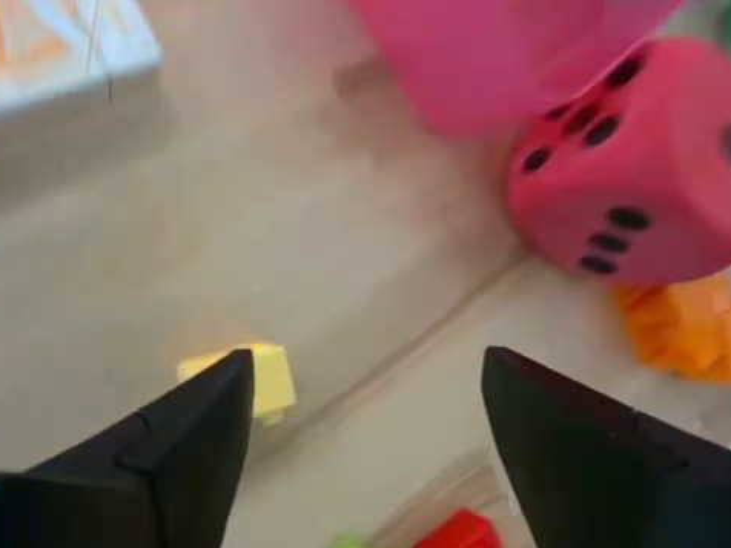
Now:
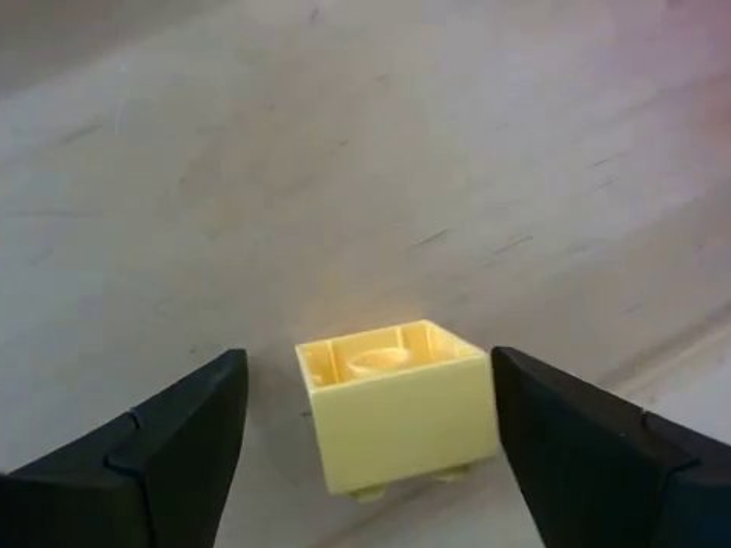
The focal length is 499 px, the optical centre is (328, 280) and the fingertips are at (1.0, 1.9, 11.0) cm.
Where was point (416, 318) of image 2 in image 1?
[254, 339]
